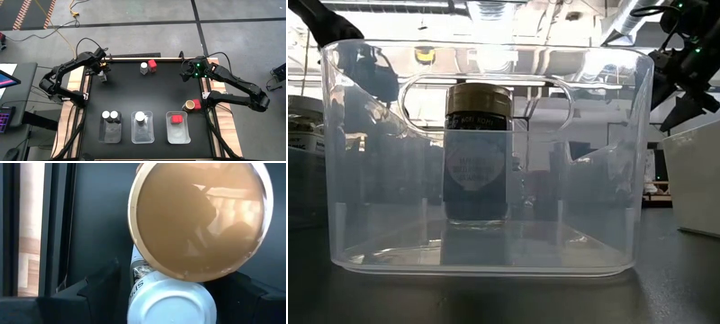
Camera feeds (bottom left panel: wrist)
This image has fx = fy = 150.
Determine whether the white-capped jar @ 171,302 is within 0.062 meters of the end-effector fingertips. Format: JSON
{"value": true}
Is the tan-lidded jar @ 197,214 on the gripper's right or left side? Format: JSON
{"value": "right"}
